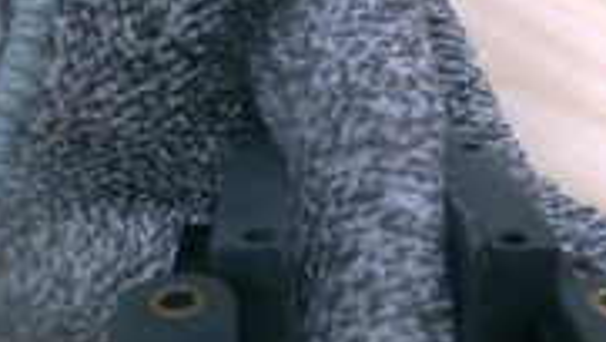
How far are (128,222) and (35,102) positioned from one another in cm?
1.7

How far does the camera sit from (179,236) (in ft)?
0.282

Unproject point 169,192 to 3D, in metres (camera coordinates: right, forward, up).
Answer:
(-0.016, 0.087, -0.003)

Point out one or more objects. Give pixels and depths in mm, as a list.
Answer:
- grey terry cloth (252, 78): 87 mm

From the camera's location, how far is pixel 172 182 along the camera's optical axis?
87 mm

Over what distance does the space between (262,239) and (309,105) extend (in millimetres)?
18

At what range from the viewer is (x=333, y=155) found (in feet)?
0.262

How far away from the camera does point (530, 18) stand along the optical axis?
0.521ft

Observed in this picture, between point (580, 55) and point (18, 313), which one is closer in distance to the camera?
point (18, 313)

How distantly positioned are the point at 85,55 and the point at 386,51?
0.034 metres

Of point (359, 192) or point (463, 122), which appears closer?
point (359, 192)

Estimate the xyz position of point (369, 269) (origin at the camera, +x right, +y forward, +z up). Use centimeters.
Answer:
(0.7, 7.4, -1.0)

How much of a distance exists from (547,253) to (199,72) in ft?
0.140

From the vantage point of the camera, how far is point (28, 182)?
81 mm

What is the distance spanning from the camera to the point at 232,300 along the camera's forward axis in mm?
67

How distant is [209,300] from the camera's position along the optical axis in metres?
0.067

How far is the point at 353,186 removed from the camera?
3.07 inches

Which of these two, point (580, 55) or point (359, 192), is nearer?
point (359, 192)
